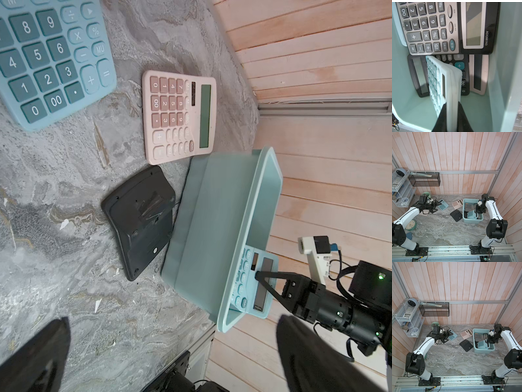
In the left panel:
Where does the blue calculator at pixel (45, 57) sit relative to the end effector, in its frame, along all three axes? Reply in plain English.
Roughly 0.106 metres to the left, 0.105 metres up and 0.150 metres forward.
